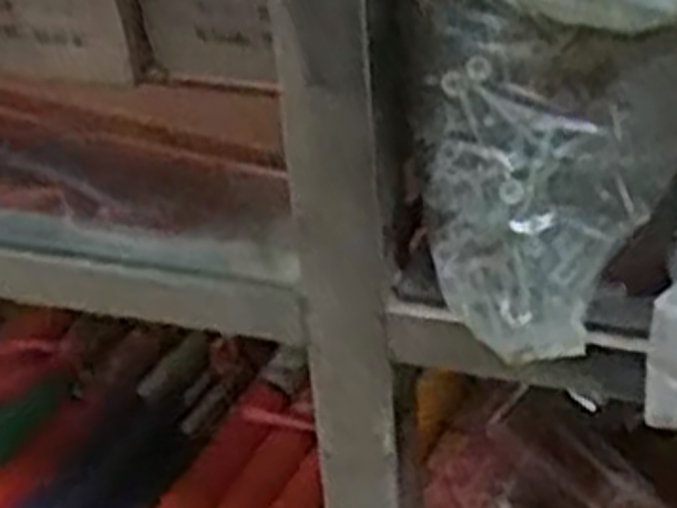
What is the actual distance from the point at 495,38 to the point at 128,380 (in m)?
0.375

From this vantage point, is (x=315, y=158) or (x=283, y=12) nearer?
(x=283, y=12)

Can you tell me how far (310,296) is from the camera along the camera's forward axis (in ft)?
1.561

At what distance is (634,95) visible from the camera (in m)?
0.394

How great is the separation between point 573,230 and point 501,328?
0.039 metres

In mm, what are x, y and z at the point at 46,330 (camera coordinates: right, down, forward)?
(-147, 39, 704)

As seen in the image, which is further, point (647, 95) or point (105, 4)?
point (105, 4)

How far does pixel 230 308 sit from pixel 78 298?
5.5 cm

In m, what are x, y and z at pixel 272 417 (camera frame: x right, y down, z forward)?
(-0.031, 0.078, 0.661)

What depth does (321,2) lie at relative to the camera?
0.389 meters

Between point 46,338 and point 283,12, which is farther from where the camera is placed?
point 46,338

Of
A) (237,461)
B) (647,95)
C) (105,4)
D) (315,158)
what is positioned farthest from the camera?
(237,461)

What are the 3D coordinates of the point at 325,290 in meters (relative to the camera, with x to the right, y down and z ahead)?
(-0.004, 0.013, 0.475)

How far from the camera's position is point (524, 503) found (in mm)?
625

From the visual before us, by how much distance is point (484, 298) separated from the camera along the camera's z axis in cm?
43.4

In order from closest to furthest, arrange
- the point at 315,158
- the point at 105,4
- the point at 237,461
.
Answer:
the point at 315,158 < the point at 105,4 < the point at 237,461

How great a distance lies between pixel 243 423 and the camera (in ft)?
2.200

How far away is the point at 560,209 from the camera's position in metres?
0.414

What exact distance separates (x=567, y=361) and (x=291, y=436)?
0.253m

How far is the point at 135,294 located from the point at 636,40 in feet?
0.650

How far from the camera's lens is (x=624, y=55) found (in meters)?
0.385

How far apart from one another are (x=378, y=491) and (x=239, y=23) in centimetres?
18.7

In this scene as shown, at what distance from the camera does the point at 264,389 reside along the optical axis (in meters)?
0.703
